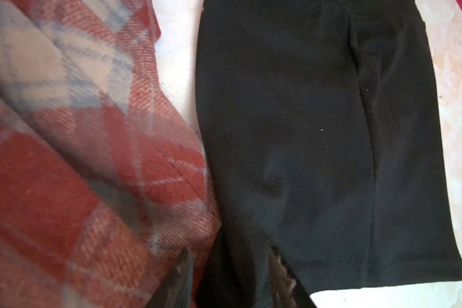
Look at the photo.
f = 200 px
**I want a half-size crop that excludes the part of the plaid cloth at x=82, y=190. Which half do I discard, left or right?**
left

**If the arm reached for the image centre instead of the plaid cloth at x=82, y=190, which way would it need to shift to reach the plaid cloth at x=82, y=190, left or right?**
left

